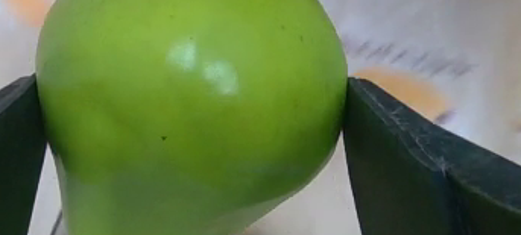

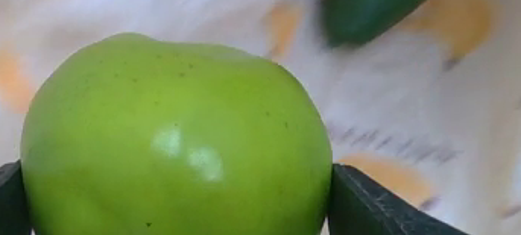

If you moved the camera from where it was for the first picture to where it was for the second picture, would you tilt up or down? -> up
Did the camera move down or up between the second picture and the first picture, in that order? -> down
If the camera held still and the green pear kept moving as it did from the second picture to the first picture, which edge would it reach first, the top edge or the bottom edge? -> the top edge
